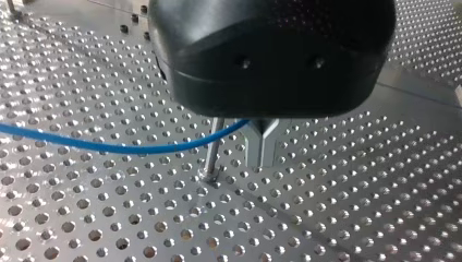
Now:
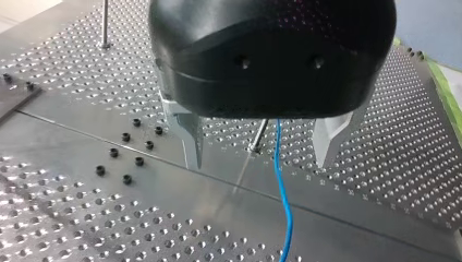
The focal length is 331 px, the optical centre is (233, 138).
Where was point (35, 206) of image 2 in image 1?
[72, 48]
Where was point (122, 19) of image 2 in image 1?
out of view
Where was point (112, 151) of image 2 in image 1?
[133, 16]
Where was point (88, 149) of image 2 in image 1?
[113, 15]
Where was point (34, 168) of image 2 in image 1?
[68, 25]
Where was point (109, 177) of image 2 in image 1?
[132, 33]
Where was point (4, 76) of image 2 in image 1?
out of view
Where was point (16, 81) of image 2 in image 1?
out of view
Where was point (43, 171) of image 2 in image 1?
[76, 27]
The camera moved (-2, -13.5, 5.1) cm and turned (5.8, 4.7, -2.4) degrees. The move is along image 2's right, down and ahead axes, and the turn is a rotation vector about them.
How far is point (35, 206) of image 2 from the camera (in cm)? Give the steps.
Same point in image 1: (72, 48)
Lens distortion: small
With the camera's turn undone = (72, 48) rotated by (-5.8, -4.7, 2.4) degrees = (45, 73)
Shift in y = 73 - 206 = -133 px
Pixels from centre = 73 - 138 = -65 px
Depth = (focal length · move down - pixels from centre · move ahead) / shift = (331 · (-13.5) - (-65) · 5.1) / (-133) = (-4468.5 - (-331.5)) / (-133) = -4137 / (-133) = 31.1 cm
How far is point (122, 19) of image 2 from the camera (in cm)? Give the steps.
Same point in image 1: out of view, so can't triangulate
Depth by eye ≈ 63.2 cm
